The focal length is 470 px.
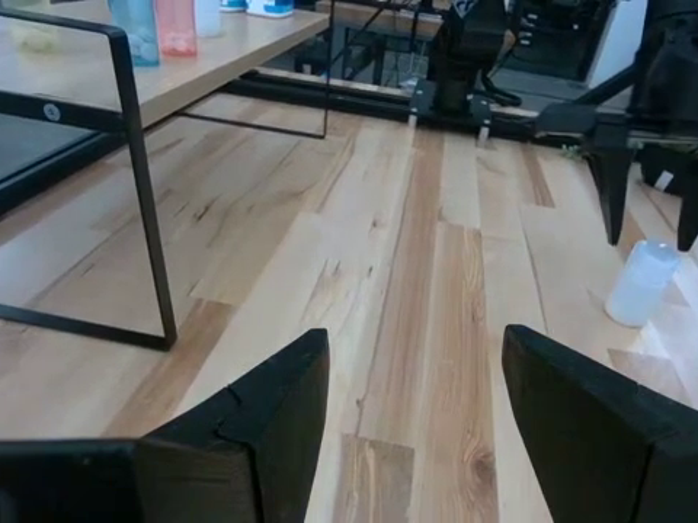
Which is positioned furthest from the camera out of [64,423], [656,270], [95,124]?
[656,270]

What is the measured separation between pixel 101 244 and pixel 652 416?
0.402m

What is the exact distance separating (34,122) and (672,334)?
639mm

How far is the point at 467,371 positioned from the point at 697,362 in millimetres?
178

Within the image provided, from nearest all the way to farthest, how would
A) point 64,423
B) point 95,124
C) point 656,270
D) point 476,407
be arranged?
point 95,124
point 64,423
point 476,407
point 656,270

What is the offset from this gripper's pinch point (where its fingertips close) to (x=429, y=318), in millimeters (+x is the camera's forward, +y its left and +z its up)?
(234, -44, -22)

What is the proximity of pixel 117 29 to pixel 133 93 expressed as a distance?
0.083 feet

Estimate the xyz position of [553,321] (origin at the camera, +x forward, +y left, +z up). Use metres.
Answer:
(0.352, -0.157, -0.046)

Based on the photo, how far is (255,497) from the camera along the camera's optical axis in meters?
0.061

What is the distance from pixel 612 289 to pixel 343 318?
24.0 cm

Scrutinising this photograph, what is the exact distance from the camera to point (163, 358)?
291 mm

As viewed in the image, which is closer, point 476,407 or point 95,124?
point 95,124

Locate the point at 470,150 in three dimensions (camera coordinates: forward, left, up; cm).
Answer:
(64.2, -16.8, 15.3)

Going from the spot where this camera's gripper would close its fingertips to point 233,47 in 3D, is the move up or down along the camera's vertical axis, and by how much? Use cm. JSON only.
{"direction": "up", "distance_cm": 17.6}

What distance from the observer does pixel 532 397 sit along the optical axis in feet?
0.286

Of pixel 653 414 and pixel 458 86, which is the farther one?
pixel 458 86

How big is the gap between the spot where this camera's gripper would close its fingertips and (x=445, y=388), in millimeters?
195

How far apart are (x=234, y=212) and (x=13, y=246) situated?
0.561ft

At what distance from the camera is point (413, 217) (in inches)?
18.50

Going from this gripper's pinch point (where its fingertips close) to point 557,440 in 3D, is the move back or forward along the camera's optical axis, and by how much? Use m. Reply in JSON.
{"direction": "back", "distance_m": 0.030}

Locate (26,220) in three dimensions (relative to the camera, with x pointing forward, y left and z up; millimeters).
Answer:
(403, 267, 34)

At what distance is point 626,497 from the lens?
0.060 m

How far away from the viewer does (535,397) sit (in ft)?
0.284

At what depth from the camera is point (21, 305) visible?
31.8 centimetres

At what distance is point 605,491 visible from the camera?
6.5 cm

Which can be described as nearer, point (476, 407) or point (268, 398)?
point (268, 398)

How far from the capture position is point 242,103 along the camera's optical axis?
714 mm
